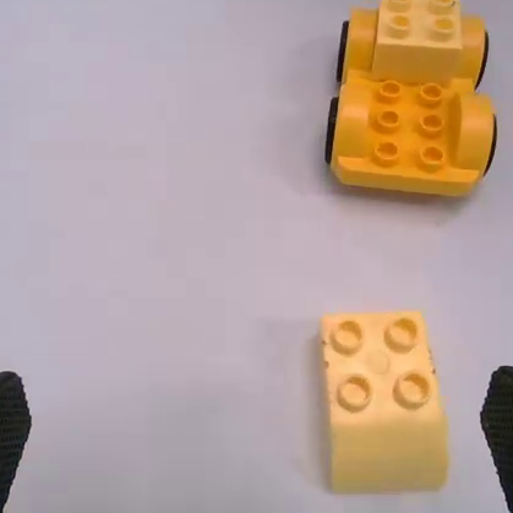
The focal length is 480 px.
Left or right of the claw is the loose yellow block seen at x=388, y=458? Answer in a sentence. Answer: Relative to my fingers, the loose yellow block seen at x=388, y=458 is on my right.
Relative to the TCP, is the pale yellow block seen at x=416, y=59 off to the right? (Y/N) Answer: Y
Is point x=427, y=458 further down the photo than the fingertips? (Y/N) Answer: Y.
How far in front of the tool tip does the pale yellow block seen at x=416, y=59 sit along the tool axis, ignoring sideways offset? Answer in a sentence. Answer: The approach-axis offset between the TCP and the pale yellow block seen at x=416, y=59 is 12.5 centimetres.
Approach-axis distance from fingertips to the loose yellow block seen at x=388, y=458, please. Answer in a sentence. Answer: For the fingertips to be even with the loose yellow block seen at x=388, y=458, the arm must advance 2.0 centimetres.
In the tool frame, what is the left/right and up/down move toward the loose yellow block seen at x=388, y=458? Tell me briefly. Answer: Go 3.7 centimetres right and 4.5 centimetres down.
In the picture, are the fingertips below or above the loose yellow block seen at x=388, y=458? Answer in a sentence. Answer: In the picture, the fingertips are above the loose yellow block seen at x=388, y=458.
